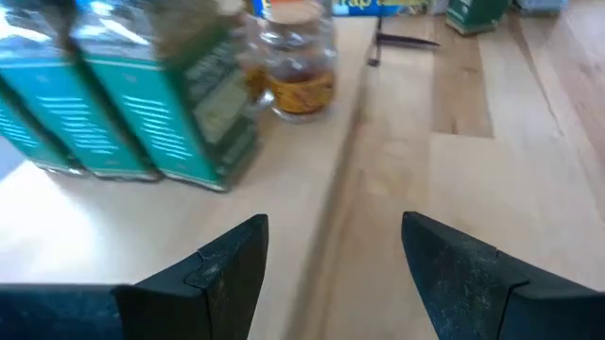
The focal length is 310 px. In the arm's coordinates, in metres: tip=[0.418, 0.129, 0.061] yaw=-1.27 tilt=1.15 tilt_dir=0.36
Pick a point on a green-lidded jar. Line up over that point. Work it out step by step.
Green-lidded jar: at (154, 42)
Where the gripper would land: (341, 302)
Error right in the image ≈ -0.054 m
Error up in the image ≈ 0.040 m
Image right, in the arm's axes = (cos(yaw), sin(yaw)) = (cos(-1.27), sin(-1.27)) = (0.296, -0.955)
Image up, in the arm's axes = (-sin(yaw), cos(yaw)) = (0.955, 0.296)
Move = error right * image right + error up * image up = -0.054 * (0.296, -0.955) + 0.040 * (0.955, 0.296) = (0.022, 0.063) m
Goal = tip + move = (0.418, 0.129) + (0.022, 0.063) = (0.440, 0.192) m
Length of the move = sqrt(0.022^2 + 0.063^2) = 0.067 m
Lined up before the move (within 0.02 m)? 0.067 >= 0.02, so no
